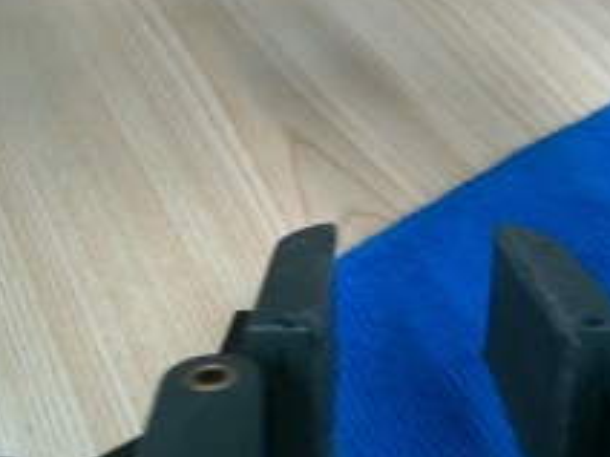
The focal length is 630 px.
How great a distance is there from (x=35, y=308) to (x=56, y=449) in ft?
0.114

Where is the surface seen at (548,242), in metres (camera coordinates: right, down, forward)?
(0.039, 0.002, 0.097)

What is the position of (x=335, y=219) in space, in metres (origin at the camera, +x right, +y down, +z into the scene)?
(0.008, -0.002, 0.160)

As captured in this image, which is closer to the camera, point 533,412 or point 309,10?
point 533,412

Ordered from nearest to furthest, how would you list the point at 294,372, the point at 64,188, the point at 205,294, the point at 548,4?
the point at 294,372, the point at 205,294, the point at 64,188, the point at 548,4

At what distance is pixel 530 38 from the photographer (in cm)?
18.8

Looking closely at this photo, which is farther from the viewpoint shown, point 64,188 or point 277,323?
point 64,188

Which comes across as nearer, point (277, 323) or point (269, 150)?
point (277, 323)

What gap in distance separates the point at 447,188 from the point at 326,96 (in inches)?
1.83

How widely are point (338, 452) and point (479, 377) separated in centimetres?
3.4

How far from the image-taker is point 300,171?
0.554 feet

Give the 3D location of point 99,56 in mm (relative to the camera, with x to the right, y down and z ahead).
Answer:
(-63, -53, 199)

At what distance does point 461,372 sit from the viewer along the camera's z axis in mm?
135

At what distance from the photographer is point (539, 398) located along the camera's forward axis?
79mm

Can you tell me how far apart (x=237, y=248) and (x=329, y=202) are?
0.026 m

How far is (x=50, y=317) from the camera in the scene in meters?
0.153

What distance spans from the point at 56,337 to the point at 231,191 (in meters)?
0.055

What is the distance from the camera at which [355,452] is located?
0.129 meters

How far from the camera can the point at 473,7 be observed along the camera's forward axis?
0.198 meters

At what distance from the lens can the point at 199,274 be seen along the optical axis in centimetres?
15.5

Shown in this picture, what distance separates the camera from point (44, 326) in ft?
0.498

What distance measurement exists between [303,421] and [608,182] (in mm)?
119

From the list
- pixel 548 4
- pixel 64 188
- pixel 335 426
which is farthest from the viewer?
pixel 548 4
